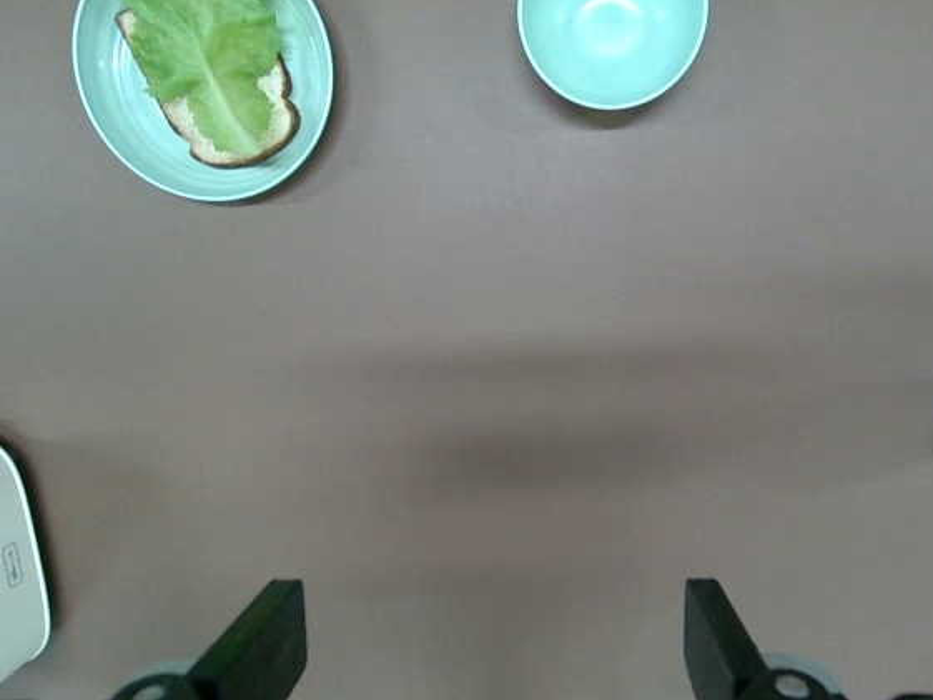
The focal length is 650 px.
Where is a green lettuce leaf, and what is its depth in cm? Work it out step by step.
Pixel: (205, 39)
Edge pixels: (140, 67), (274, 22)
Span in the image = sqrt((274 - 140)**2 + (67 - 22)**2) = 141 px
True span ~ 11.0 cm
Distance = focal length * true span / span in the image = 650 * 11.0 / 141 = 50.7 cm
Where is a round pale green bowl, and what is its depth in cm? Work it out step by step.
Pixel: (611, 14)
Edge pixels: (519, 26), (705, 26)
Span in the image = 705 - 519 = 186 px
True span ~ 13.3 cm
Distance = focal length * true span / span in the image = 650 * 13.3 / 186 = 46.5 cm
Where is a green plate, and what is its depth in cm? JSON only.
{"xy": [127, 117], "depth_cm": 50.8}
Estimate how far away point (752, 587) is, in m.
0.60
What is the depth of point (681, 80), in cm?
51.0
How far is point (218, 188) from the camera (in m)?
0.52
